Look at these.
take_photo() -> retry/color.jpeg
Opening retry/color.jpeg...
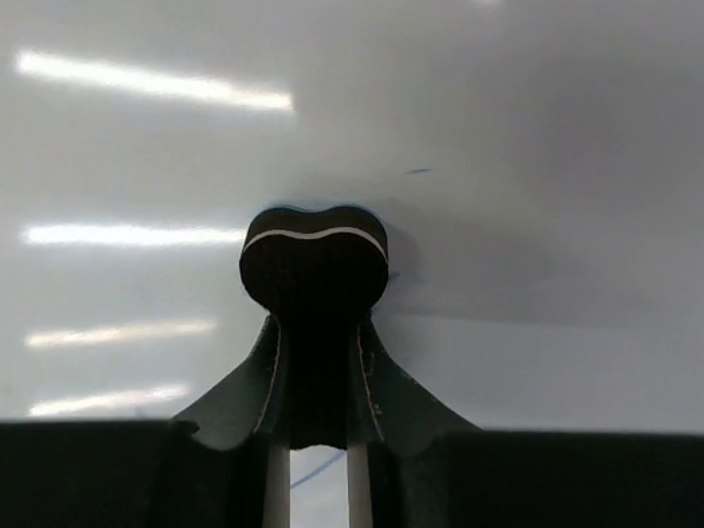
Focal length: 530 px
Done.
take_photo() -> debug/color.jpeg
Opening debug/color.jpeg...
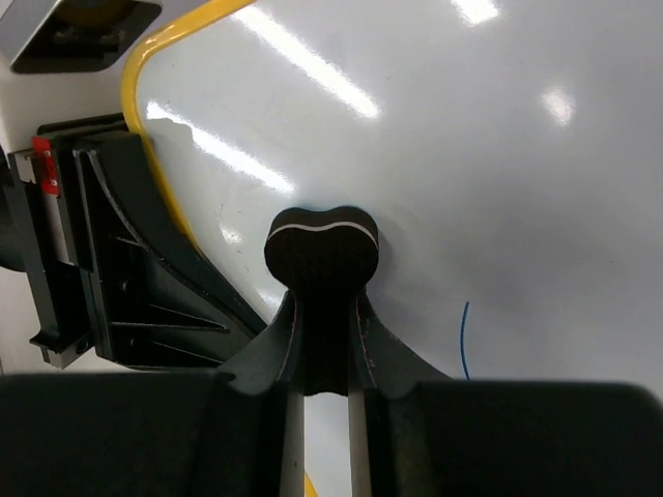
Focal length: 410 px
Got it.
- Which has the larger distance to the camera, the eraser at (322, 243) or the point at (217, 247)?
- The farther one is the point at (217, 247).
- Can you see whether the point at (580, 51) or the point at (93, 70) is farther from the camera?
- The point at (93, 70) is deeper.
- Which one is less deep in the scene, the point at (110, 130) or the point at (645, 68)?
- Closer: the point at (645, 68)
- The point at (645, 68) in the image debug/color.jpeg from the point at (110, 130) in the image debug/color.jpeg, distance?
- 174 millimeters
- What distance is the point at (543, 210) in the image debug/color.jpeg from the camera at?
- The depth is 133 millimeters.
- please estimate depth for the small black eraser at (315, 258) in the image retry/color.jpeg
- 129 millimeters.
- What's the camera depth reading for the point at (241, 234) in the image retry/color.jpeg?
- Around 160 millimeters.
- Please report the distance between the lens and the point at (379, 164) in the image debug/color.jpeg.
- Maybe 138 millimeters.
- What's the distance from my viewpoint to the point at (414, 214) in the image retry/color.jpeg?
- About 156 millimeters.
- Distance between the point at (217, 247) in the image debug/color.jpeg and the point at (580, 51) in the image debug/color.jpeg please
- Close to 140 millimeters.
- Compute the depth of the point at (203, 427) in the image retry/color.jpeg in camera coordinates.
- Estimated at 71 millimeters.
